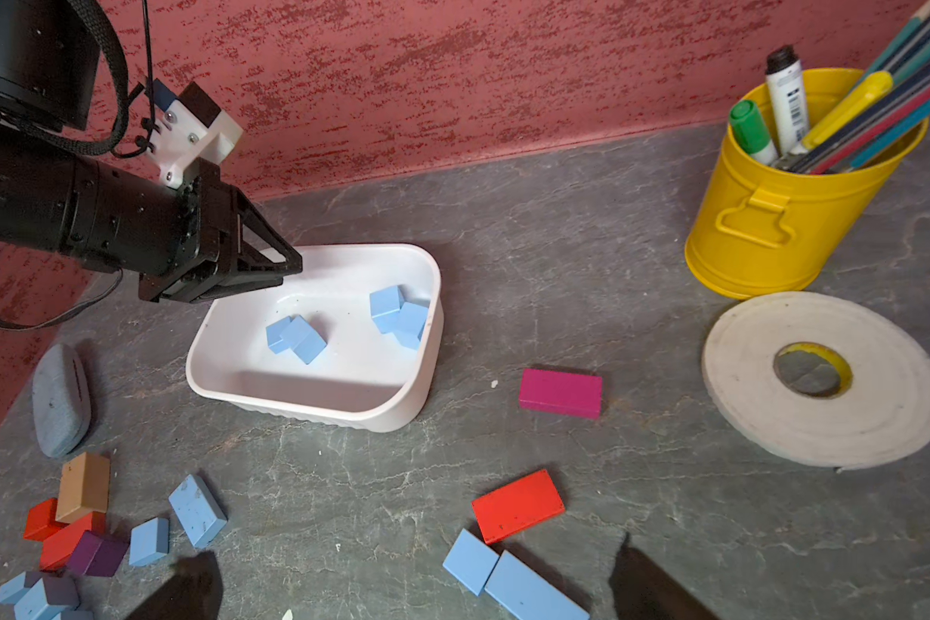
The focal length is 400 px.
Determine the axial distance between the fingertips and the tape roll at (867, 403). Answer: Close to 6.2 inches.
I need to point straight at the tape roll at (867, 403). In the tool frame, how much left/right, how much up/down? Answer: Move 11.5 inches right and 2.2 inches down.
